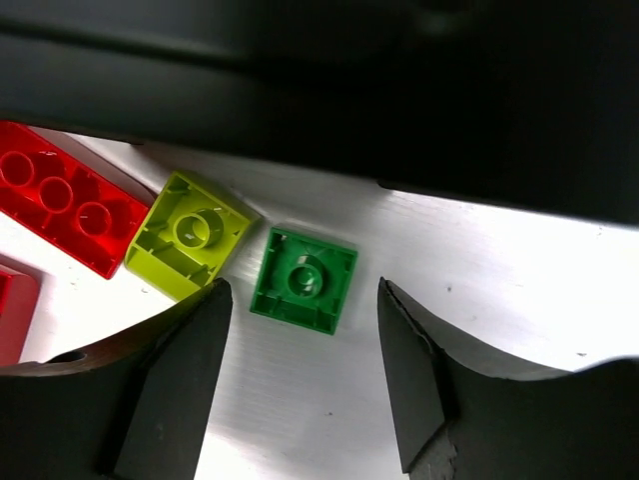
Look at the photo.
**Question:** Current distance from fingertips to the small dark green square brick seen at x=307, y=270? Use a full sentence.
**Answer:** The Euclidean distance from the gripper fingertips to the small dark green square brick seen at x=307, y=270 is 0.011m.

